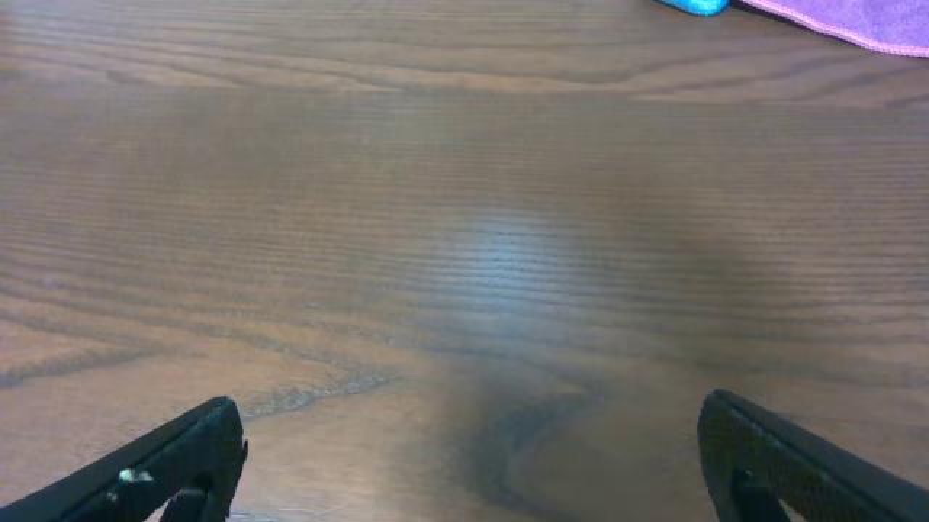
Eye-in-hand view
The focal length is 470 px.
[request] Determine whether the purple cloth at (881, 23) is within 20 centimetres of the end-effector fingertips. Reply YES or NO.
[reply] NO
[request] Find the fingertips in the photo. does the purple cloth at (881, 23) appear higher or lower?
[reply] higher
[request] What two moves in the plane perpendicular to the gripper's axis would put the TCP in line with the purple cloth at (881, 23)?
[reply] 25.8 centimetres to the right; 8.3 centimetres up
